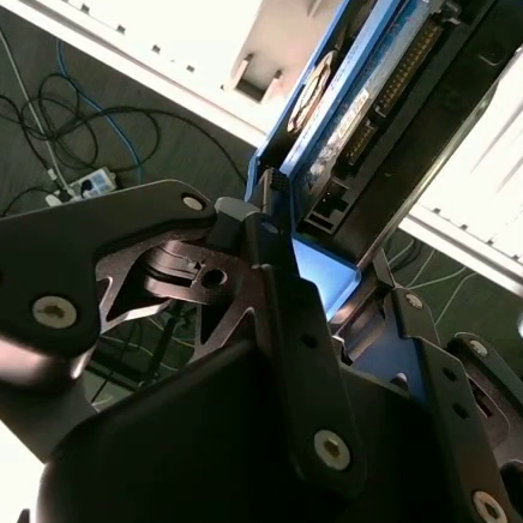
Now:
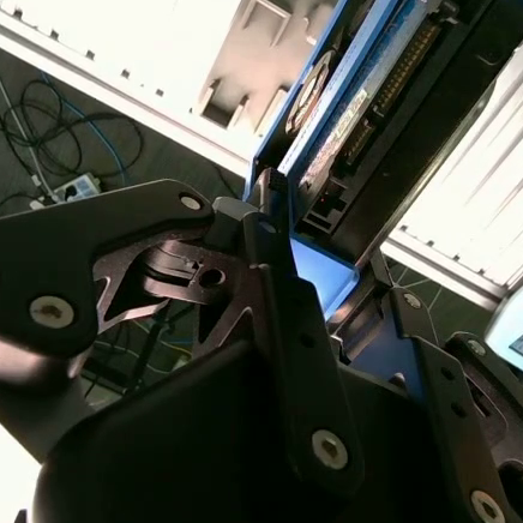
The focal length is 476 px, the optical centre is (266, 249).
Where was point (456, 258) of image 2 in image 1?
[490, 242]
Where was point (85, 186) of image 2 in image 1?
[101, 180]
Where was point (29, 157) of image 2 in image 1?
[45, 151]
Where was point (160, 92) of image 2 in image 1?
[190, 69]
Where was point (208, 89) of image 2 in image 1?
[241, 62]
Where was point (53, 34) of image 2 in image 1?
[84, 7]
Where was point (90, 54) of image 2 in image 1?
[121, 29]
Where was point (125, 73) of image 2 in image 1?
[155, 49]
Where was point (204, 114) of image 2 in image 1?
[237, 89]
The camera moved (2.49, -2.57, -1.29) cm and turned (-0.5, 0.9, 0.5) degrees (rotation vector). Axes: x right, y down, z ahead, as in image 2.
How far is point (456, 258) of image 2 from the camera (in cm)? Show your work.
Match in image 1: (490, 242)
Lens distortion: small
With the camera's turn undone = (490, 242) rotated by (0.5, -0.9, -0.5) degrees = (481, 236)
Parallax in x = 481 - 456 = 25 px
Pixels from centre = 481 - 266 = 215 px
Depth = (focal length · move right - pixels from centre · move ahead) / parallax = (476 · 2.49 - 215 · (-1.29)) / 25 = (1185.24 - (-277.35)) / 25 = 1462.59 / 25 = 58.5 cm
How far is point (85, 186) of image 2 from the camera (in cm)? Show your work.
Match in image 1: (101, 180)
Lens distortion: small
With the camera's turn undone = (101, 180) rotated by (0.5, -0.9, -0.5) degrees = (92, 177)
Parallax in y = 177 - 186 = -9 px, too small to triangulate
Depth ≈ 147.6 cm
